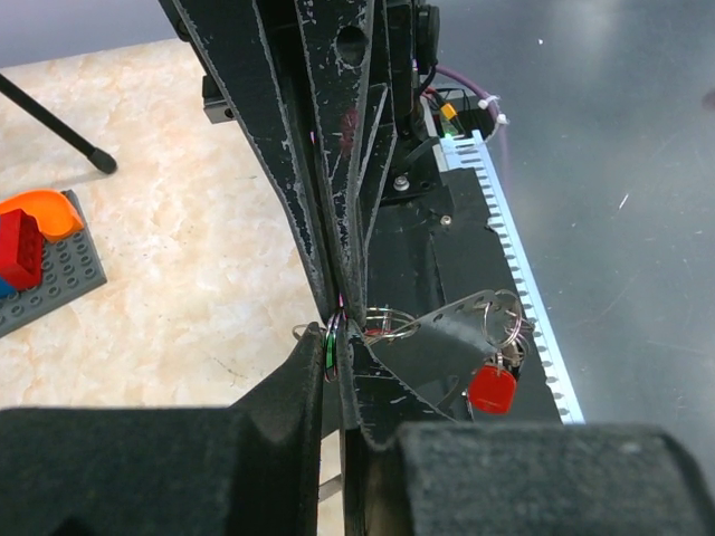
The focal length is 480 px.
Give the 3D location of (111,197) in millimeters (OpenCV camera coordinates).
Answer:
(-243, -70, 461)

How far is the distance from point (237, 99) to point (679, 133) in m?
0.445

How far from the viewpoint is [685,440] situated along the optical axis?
291mm

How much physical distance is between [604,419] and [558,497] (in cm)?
31.4

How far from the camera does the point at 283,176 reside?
0.129 meters

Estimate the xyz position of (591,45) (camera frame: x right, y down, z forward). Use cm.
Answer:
(24.4, -23.3, 51.3)

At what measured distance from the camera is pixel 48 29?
0.626 m

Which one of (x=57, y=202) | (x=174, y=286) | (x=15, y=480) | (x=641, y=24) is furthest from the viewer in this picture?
(x=641, y=24)

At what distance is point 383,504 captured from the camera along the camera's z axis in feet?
0.139

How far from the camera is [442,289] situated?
36.1 centimetres

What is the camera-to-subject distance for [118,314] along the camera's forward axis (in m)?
0.382

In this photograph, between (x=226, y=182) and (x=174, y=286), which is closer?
(x=174, y=286)

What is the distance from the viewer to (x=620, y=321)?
0.338 metres

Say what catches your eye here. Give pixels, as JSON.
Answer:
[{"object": "red tag", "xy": [491, 389]}]

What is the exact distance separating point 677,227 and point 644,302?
77 millimetres

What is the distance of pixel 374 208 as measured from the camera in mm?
168

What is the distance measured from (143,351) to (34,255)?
139mm

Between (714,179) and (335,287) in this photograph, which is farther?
(714,179)
